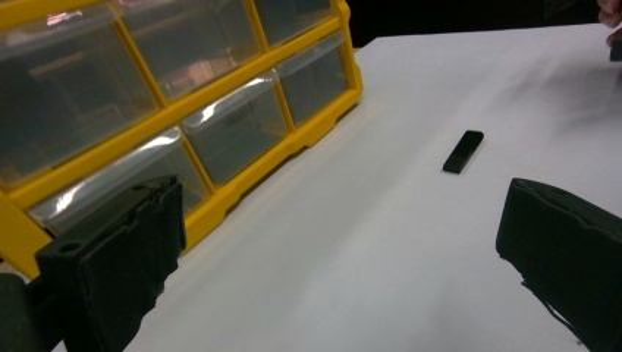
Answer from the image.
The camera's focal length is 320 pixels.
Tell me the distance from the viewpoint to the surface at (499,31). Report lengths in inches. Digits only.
21.6
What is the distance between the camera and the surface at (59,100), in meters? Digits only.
0.212
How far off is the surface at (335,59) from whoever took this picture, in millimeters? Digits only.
406
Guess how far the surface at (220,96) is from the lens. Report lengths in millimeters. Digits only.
294
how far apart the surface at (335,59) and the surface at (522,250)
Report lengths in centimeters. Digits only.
36.7
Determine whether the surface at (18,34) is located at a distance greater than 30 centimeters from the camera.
nope
